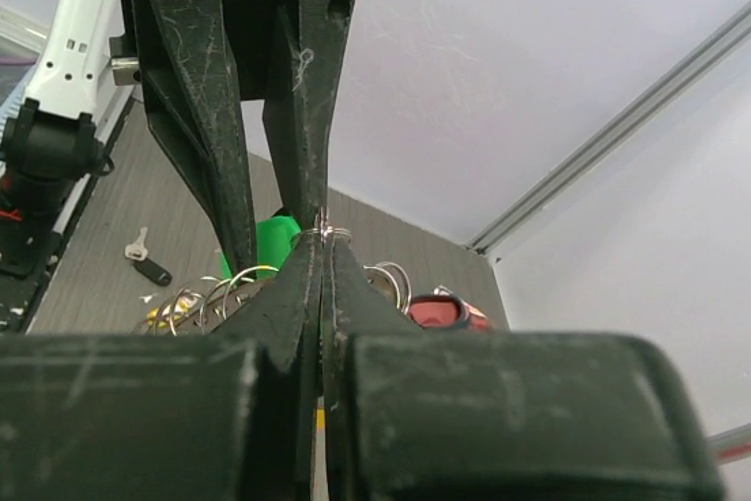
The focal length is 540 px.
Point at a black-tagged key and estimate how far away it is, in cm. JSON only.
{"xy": [144, 267], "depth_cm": 61.4}
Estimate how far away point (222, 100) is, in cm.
15.1
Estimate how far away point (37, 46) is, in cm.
75.3
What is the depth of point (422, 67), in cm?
83.3
